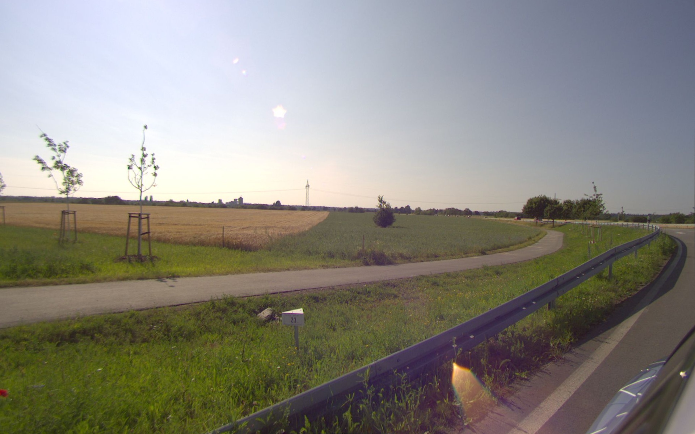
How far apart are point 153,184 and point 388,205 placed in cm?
6507

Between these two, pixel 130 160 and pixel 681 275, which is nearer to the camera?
pixel 681 275

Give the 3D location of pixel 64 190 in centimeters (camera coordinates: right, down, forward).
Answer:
(-1565, -119, 2024)

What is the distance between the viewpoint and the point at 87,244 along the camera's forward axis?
18.2 m

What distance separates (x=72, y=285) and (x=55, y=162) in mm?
14696

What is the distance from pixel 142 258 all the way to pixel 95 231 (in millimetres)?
15847

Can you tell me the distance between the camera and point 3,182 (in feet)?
95.4

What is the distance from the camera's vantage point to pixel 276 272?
12.0 meters

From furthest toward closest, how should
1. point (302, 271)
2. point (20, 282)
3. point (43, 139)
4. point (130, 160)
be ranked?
point (43, 139) > point (130, 160) > point (302, 271) > point (20, 282)

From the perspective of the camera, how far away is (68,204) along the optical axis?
2024 cm

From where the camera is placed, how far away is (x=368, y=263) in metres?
16.0

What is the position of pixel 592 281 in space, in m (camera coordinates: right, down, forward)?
(5.06, 1.35, 7.28)

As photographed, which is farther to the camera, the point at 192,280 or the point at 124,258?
the point at 124,258

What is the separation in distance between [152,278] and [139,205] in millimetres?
5000

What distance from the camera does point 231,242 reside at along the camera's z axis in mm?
19247

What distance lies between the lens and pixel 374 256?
16.6m

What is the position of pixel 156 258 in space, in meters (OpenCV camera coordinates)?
(-7.19, 1.68, 13.87)

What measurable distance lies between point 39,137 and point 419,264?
2113cm

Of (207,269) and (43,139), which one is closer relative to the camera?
(207,269)

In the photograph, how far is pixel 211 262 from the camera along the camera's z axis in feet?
44.6

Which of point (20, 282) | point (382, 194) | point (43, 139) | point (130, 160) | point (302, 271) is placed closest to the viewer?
point (20, 282)

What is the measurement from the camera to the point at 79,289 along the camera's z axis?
319 inches

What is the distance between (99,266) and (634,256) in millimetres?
15975
